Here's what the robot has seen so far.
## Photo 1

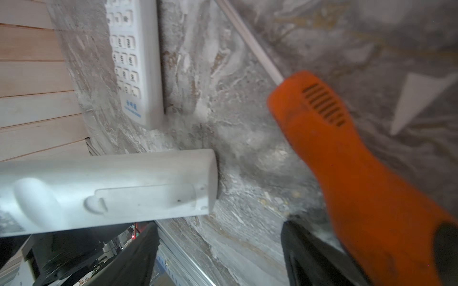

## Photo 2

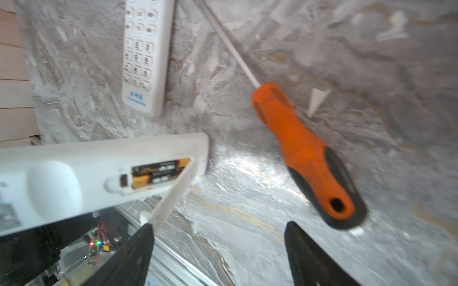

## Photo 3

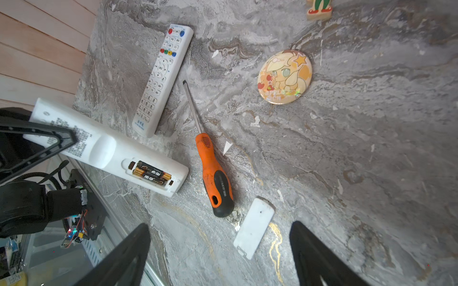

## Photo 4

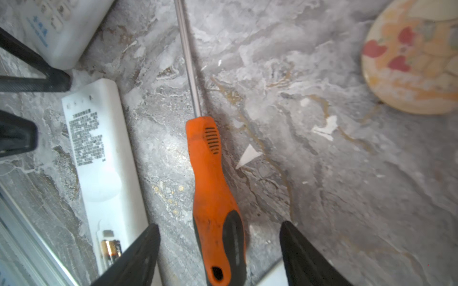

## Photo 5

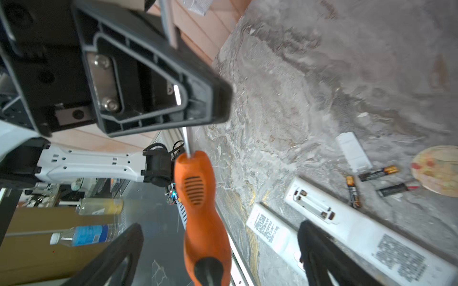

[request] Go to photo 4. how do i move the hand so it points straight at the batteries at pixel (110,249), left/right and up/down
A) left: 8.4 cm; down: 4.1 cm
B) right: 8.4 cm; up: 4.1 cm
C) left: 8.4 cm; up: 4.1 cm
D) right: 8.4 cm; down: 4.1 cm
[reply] A
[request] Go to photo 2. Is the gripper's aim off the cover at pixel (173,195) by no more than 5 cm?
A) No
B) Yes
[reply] B
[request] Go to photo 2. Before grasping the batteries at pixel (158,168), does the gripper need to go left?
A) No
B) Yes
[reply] B
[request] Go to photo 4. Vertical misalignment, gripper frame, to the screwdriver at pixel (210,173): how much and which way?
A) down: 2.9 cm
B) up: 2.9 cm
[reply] B
